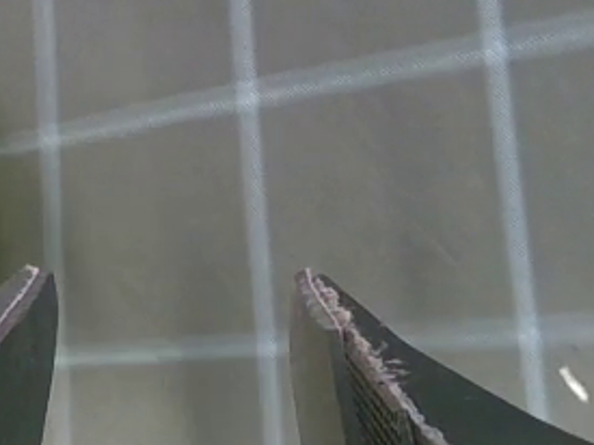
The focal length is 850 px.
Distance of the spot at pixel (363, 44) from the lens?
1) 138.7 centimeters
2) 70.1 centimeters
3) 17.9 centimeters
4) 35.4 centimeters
4
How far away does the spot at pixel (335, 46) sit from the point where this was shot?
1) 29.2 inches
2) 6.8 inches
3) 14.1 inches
3
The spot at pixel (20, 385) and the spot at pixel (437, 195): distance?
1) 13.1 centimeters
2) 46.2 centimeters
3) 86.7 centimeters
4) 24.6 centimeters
4
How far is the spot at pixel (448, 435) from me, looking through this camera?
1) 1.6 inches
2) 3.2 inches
2
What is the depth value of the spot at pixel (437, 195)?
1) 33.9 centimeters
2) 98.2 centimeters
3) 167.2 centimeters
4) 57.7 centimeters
1
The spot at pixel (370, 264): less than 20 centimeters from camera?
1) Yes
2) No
2
